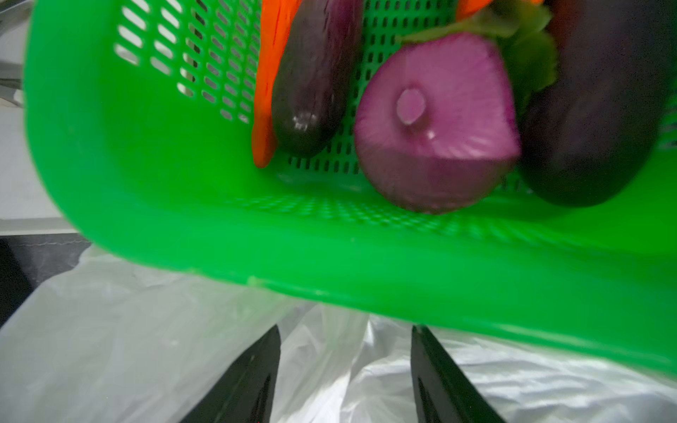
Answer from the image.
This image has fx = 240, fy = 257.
- the purple onion seen at 435,121 left-right relation to gripper: Right.
- tool tip to the white plastic bag seen at 110,348: 181 millimeters.
- gripper aim correction toward the green basket seen at 146,146: Left: 77 millimeters, up: 65 millimeters.
- EE vertical move in image to aim at the purple onion seen at 435,121: Up.
- the purple onion seen at 435,121 forward offset from the jaw tips along the approach axis: 26 millimeters.
- the green basket seen at 146,146 forward distance from tips along the approach axis: 34 millimeters.
